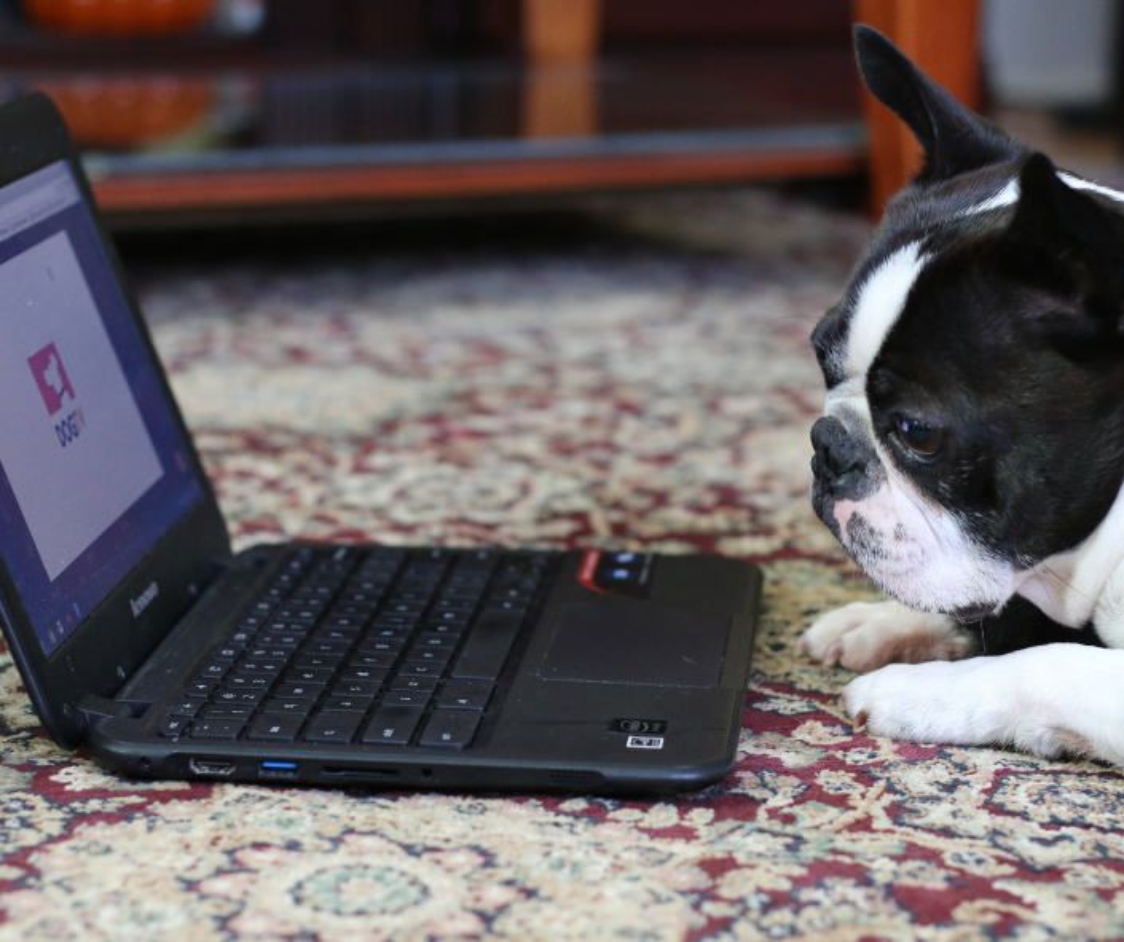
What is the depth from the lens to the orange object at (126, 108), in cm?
280.5
